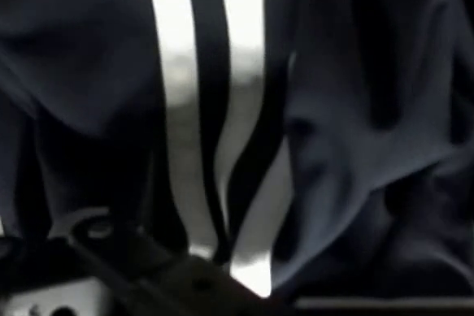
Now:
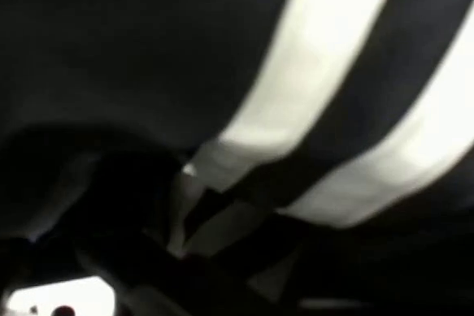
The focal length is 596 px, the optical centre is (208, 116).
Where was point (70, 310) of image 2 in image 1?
moved
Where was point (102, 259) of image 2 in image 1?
on the gripper
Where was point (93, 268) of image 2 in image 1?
on the gripper
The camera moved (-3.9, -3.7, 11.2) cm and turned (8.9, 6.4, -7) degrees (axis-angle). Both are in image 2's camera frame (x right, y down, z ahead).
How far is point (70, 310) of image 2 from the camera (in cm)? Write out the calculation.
Match in image 1: it moved, so can't triangulate
Depth by eye: about 11.4 cm
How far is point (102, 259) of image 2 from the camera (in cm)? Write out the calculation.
Match in image 1: it moves with the camera, so can't triangulate
Depth by eye: about 10.6 cm
